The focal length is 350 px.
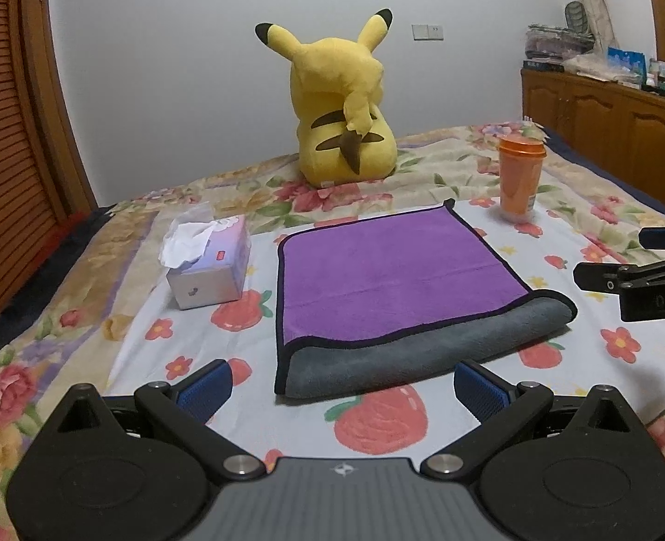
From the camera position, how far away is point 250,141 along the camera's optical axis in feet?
5.37

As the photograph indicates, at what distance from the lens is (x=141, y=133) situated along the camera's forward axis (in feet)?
4.93

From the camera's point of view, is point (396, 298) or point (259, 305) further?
point (259, 305)

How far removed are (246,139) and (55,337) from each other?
144.5cm

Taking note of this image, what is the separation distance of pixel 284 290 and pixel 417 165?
564mm

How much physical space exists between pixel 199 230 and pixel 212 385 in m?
0.39

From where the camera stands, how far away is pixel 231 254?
0.42 m

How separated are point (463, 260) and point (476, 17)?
176.5cm

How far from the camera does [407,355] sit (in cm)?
29.5

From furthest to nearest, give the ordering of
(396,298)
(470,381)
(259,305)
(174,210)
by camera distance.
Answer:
1. (174,210)
2. (259,305)
3. (396,298)
4. (470,381)

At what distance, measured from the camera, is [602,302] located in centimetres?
31.6

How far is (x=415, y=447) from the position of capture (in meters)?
0.23

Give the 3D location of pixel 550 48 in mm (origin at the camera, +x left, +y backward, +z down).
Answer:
(-1135, -1264, -1201)

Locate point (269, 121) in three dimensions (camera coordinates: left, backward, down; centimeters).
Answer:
(31.9, -159.5, -74.4)

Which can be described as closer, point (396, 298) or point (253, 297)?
point (396, 298)

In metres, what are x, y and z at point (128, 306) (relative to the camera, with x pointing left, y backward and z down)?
(0.326, -0.479, 0.054)

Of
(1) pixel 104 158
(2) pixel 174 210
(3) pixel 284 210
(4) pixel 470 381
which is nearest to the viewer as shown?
(4) pixel 470 381

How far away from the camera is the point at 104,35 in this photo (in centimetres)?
115.8

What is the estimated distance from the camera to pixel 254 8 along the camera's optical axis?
1271 mm

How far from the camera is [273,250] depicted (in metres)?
0.53

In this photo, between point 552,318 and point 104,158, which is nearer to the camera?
point 552,318

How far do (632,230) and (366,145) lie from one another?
1.924ft

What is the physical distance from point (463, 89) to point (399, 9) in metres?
0.57
